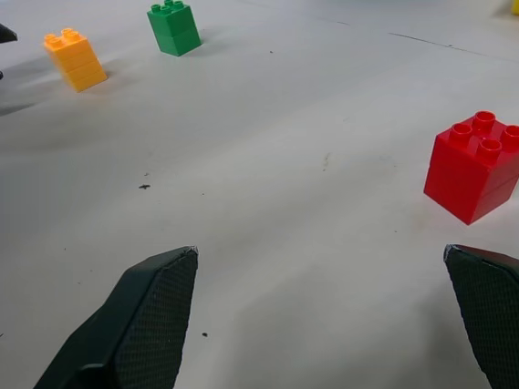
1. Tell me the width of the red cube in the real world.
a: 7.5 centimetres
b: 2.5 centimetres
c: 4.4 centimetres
c
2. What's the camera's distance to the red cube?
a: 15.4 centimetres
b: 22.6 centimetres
a
